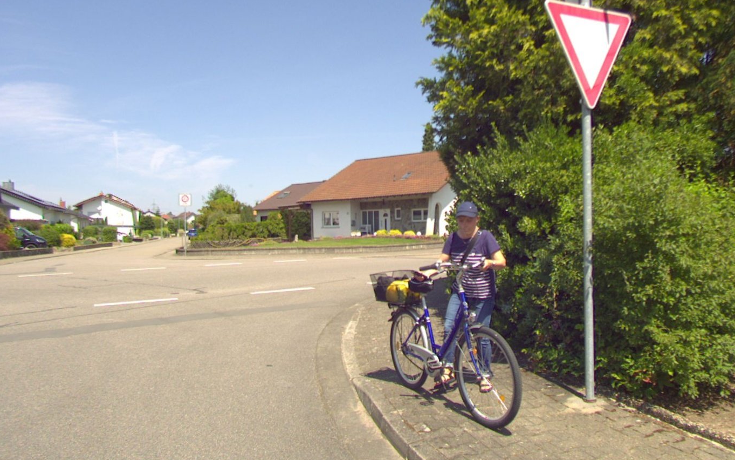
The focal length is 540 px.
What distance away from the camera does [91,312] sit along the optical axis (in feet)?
31.4

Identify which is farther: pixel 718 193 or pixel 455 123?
pixel 455 123

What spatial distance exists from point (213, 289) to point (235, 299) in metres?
2.00

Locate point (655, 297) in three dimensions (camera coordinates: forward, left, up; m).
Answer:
(3.71, -2.00, -0.45)

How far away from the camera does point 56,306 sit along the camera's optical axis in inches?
404

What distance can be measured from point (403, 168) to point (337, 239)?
835cm

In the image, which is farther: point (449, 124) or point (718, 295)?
point (449, 124)

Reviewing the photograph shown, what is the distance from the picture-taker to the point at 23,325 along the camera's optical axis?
8392mm

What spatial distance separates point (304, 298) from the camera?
10866mm

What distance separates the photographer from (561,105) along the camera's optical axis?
20.7 feet

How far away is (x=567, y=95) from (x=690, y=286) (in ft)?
11.7

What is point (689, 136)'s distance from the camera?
6.35 m

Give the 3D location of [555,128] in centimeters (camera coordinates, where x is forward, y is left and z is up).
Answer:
(602, -213, 112)

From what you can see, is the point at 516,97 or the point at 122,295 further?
the point at 122,295

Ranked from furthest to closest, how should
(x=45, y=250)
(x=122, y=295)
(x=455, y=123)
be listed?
1. (x=45, y=250)
2. (x=122, y=295)
3. (x=455, y=123)

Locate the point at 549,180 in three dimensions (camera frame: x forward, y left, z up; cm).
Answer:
(532, -182, 48)

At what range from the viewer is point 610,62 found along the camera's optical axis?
12.8 ft

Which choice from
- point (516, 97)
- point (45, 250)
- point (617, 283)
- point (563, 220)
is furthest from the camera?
point (45, 250)

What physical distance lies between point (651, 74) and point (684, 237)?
3.60 meters

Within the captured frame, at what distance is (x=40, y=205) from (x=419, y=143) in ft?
155

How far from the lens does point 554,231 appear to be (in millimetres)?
5631

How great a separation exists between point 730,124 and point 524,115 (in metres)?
2.80

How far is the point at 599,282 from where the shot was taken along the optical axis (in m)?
4.51
